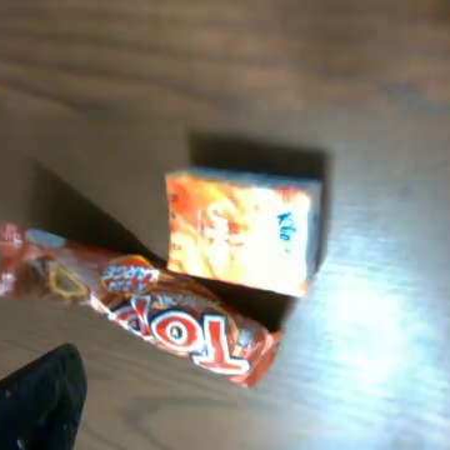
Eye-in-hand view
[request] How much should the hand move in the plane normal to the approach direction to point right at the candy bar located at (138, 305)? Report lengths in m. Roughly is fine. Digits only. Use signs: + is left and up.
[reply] (+0.08, -0.07)
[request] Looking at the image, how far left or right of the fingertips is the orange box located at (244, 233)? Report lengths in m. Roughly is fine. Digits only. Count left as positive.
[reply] +0.02
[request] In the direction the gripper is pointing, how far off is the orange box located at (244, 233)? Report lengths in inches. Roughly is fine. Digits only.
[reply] 4
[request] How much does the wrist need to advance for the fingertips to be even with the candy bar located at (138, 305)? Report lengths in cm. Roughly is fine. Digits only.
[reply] 12
